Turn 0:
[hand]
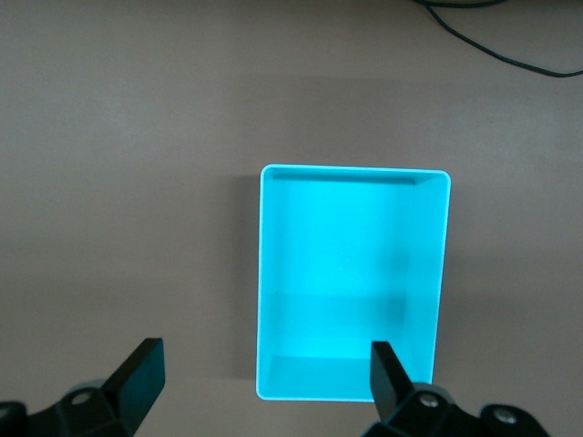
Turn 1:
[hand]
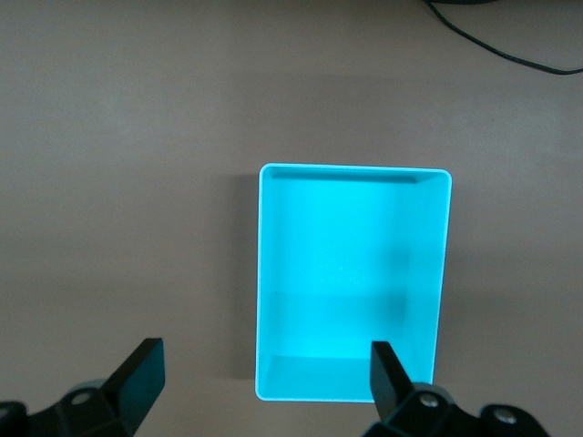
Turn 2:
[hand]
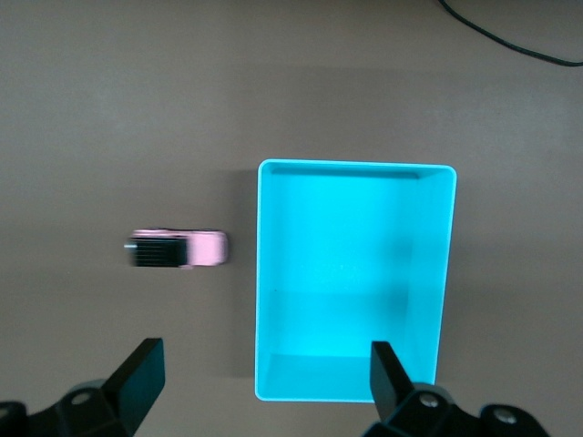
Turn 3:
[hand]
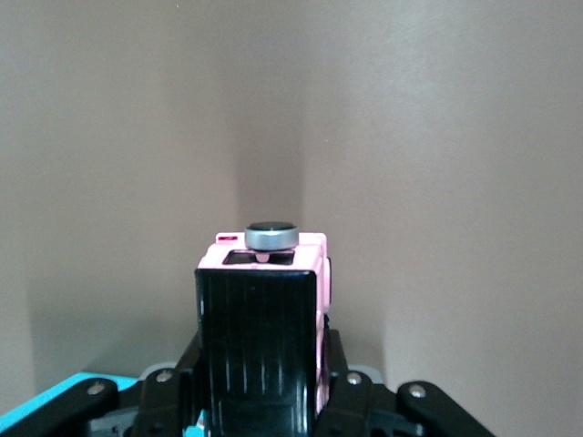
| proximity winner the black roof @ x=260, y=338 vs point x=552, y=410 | The black roof @ x=260, y=338 |
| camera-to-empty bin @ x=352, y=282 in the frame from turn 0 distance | 0.564 meters |
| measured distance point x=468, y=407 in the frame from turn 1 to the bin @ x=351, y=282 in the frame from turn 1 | 0.296 meters |
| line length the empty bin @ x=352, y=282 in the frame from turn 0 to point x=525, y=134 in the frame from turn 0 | 0.353 meters |
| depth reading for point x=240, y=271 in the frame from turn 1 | 0.558 meters |
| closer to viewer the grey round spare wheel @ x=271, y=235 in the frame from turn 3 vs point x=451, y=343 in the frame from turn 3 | The grey round spare wheel @ x=271, y=235 in the frame from turn 3 |
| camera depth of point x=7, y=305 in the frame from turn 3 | 0.339 meters |
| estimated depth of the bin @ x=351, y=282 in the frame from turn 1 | 0.560 meters |
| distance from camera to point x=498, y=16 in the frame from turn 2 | 0.498 meters |
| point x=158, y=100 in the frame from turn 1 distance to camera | 0.527 meters |
